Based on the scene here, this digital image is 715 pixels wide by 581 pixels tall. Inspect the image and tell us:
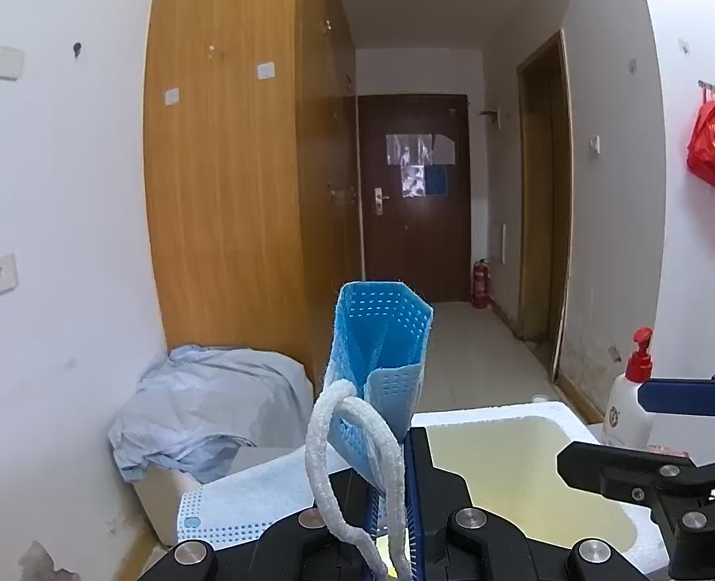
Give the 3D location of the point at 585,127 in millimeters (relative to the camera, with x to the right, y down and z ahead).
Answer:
(1082, -835, 1628)

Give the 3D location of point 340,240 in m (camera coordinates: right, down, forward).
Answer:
(-0.104, -0.295, 2.384)

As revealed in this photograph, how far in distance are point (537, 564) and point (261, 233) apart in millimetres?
1340

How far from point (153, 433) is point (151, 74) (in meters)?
1.24

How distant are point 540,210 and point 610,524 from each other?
107.67 inches

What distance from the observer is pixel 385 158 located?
364.9 cm

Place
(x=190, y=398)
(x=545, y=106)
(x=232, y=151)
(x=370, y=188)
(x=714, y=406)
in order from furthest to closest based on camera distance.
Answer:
(x=370, y=188) > (x=545, y=106) > (x=232, y=151) > (x=190, y=398) > (x=714, y=406)

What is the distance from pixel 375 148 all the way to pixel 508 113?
4.262 ft

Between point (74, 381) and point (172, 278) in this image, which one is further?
point (172, 278)

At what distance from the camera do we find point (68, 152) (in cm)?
88.5

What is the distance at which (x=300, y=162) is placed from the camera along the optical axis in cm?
133.1

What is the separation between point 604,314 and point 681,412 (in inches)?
67.12

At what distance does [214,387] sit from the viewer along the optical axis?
119.7 centimetres

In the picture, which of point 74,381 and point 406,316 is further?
point 74,381

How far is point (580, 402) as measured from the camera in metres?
1.74

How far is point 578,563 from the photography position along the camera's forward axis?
0.05 metres

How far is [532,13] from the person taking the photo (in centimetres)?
200.3

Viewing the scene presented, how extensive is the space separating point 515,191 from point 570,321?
1247 millimetres

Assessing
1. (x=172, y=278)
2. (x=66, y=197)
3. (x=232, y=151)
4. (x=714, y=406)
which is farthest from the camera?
(x=172, y=278)

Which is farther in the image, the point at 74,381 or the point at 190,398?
the point at 190,398

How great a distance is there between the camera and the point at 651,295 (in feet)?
3.94

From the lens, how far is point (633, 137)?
48.25 inches

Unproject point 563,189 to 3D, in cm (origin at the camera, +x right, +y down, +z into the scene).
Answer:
(117.9, -61.8, 208.6)
